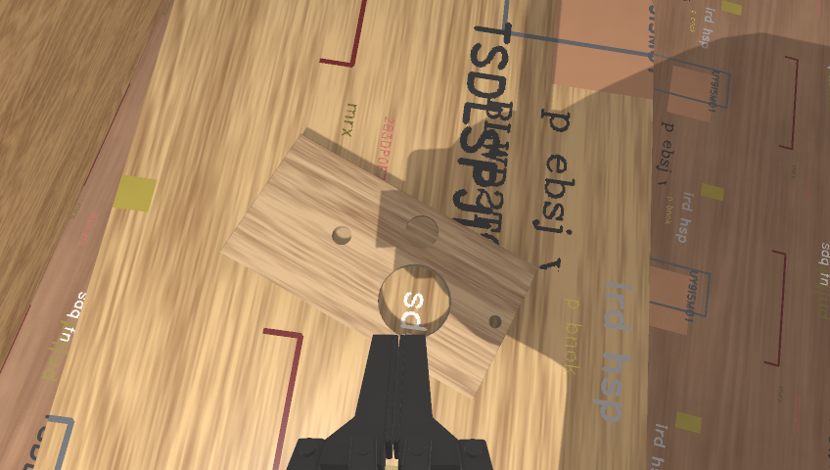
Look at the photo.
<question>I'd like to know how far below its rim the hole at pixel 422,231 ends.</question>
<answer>0.3 centimeters</answer>
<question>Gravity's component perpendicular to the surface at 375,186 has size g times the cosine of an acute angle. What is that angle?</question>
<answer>0°</answer>
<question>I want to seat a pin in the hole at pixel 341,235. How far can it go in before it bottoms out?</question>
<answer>0.6 centimeters</answer>
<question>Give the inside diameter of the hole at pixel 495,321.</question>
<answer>0.8 centimeters</answer>
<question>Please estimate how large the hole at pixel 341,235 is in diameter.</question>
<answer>1.2 centimeters</answer>
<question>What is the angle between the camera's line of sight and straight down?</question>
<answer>12°</answer>
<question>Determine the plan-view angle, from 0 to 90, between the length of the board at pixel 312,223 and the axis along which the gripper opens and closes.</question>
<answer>30°</answer>
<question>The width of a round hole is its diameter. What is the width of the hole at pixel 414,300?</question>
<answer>4.4 centimeters</answer>
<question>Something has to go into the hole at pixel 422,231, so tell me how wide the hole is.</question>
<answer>2.1 centimeters</answer>
